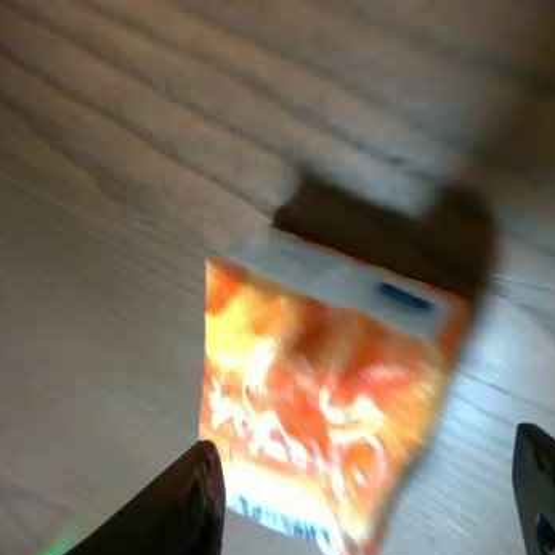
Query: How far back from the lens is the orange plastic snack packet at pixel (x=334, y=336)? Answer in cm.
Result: about 10.2 cm
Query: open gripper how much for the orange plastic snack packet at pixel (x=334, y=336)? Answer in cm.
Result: about 5.0 cm
